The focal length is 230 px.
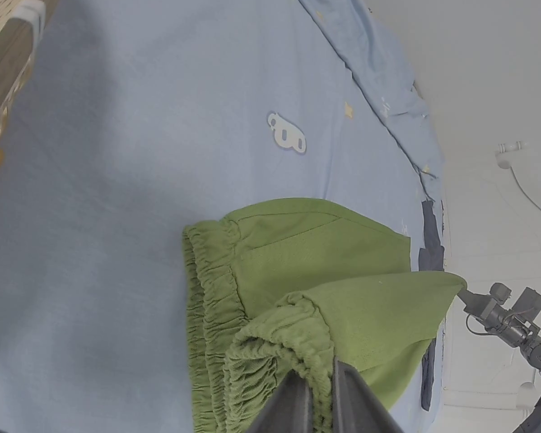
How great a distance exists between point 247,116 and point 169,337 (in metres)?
0.174

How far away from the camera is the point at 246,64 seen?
8.16 inches

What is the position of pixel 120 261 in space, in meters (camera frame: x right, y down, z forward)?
(-0.080, 0.021, 0.115)

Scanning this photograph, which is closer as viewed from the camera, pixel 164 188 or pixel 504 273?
pixel 164 188

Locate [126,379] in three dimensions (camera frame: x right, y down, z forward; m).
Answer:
(-0.081, 0.081, 0.099)

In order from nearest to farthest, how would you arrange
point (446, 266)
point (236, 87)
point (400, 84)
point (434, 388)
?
point (236, 87), point (400, 84), point (434, 388), point (446, 266)

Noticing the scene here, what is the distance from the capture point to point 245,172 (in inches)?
7.34

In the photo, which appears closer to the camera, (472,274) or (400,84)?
(400,84)

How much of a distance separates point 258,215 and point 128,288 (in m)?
0.102

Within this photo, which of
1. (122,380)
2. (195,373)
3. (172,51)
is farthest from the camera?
(172,51)

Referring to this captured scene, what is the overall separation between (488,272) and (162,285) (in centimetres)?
127.5

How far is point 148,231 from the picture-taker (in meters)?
0.129

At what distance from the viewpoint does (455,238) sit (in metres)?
0.962

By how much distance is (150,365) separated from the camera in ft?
0.362

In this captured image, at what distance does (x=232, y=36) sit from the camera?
0.652 ft

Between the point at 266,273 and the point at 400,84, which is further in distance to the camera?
the point at 400,84

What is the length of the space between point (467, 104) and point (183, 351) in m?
1.954

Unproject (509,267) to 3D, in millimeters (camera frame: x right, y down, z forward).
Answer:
(1090, 205, 706)

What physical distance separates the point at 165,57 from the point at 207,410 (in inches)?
9.30

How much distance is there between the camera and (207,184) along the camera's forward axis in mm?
161

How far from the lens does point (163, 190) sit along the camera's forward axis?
13.9 cm

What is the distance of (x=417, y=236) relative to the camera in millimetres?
576

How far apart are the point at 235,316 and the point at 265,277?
0.041 m
